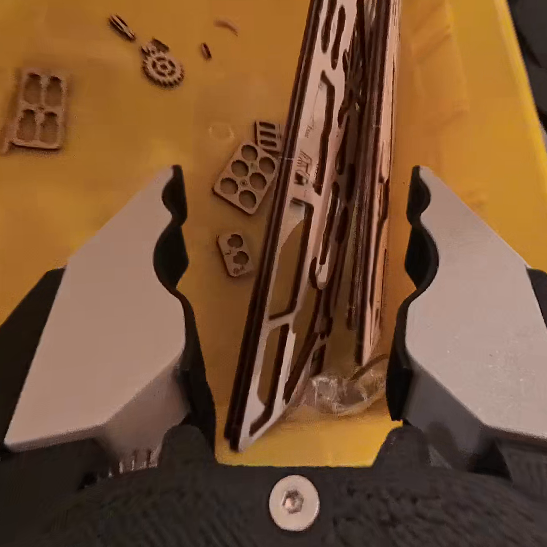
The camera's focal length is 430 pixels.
For this image, is the camera closer to point x=239, y=315 or not, when compared with point x=399, y=538?
no
Could you estimate how far point x=141, y=522 is from the camera?
5.5 centimeters
distance from camera to point x=237, y=351?
20.1 centimeters
Which one is less deep in the scene, point x=466, y=500 or point x=321, y=271?
point x=466, y=500
